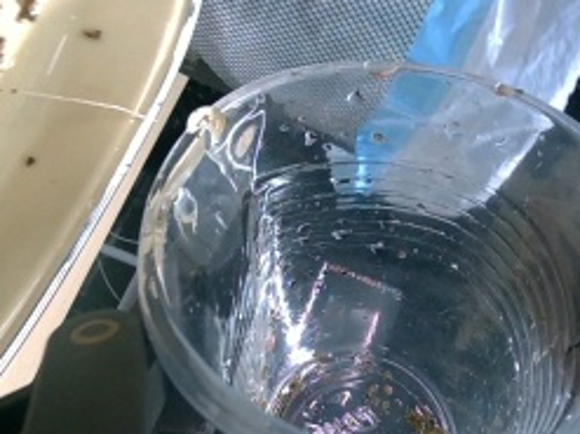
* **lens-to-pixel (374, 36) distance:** 27.5 centimetres
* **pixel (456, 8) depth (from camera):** 24.0 centimetres
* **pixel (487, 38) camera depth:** 24.7 centimetres
